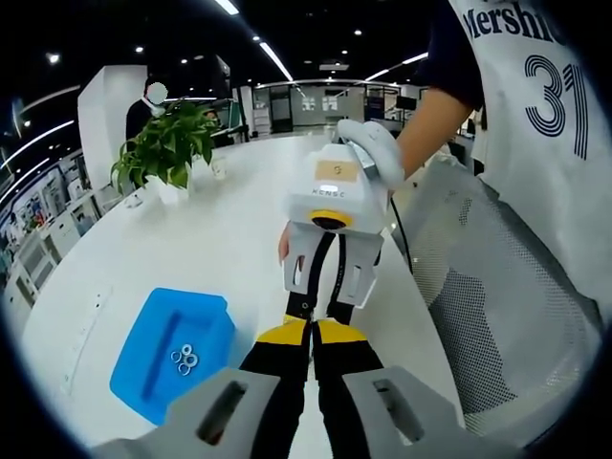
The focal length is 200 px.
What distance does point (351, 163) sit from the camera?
0.118 metres

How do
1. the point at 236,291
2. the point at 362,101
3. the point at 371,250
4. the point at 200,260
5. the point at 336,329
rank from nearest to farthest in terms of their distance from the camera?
the point at 336,329
the point at 371,250
the point at 236,291
the point at 200,260
the point at 362,101

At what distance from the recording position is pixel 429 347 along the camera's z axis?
7.01 inches

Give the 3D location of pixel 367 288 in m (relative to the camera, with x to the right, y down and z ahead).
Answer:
(0.049, 0.049, 0.160)

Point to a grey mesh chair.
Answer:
(497, 306)

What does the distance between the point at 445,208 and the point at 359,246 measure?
0.215 meters

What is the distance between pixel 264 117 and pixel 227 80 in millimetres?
4632

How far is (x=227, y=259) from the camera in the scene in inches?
13.22

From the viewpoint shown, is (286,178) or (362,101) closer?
(286,178)

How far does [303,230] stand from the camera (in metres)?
0.178

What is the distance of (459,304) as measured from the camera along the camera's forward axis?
8.40 inches

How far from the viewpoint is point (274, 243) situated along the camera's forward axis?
1.212 feet

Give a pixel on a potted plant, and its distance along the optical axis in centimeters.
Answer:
(167, 143), 40.5 centimeters

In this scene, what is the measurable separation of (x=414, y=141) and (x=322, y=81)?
637.4 cm

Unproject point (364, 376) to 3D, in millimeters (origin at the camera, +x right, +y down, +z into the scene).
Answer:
(18, 49, 53)

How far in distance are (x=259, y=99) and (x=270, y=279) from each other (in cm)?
648.0

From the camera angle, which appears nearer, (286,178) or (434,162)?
(434,162)

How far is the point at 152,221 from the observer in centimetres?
48.6

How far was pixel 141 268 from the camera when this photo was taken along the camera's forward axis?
1.026 feet
